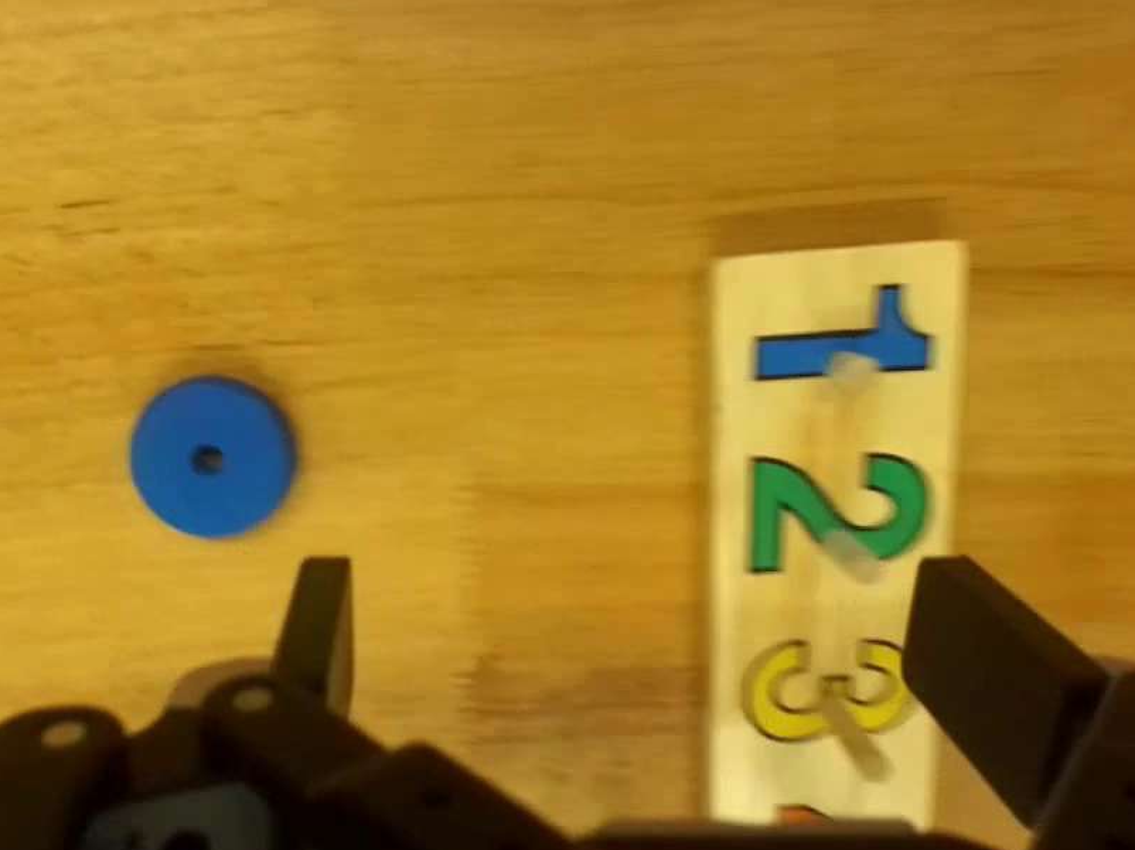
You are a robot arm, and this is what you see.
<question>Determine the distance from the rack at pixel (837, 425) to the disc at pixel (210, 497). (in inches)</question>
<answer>5.8 inches.</answer>
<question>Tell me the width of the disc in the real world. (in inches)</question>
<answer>1.6 inches.</answer>
